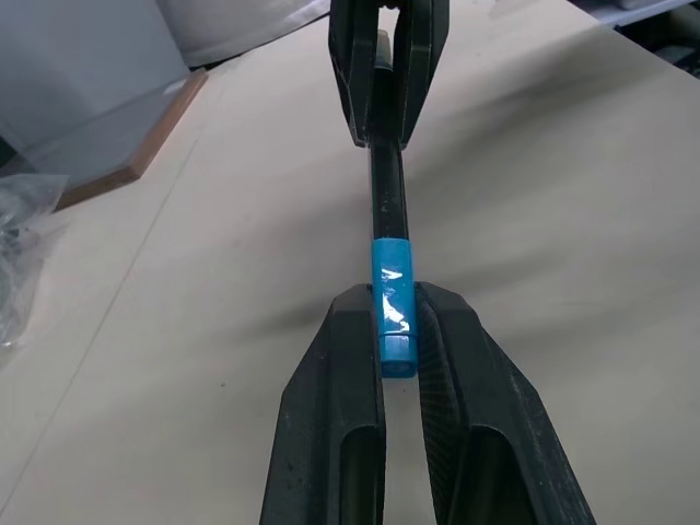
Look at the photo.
So how far away from us is the spot at (45,238) in this picture? [centimetres] 44.8 centimetres
The spot at (108,238) and the bright blue cap near (393,311): which of them is farther from the lens? the spot at (108,238)
Measure the straight-line distance from the bright blue cap near (393,311) to the spot at (103,175). [centimetres] 48.2 centimetres
How much distance separates the camera from the spot at (534,70)? [centimetres] 30.0 centimetres
Is the distance from the camera to the spot at (328,321) greater than the distance to the spot at (191,343)? True or false? false
Estimate depth: the spot at (591,301). [centimetres] 15.9 centimetres
How far is the spot at (328,321) located from the spot at (191,343)? [centimetres] 17.7 centimetres
how far is the spot at (534,70) from the spot at (591,301) in real life
[centimetres] 21.0 centimetres
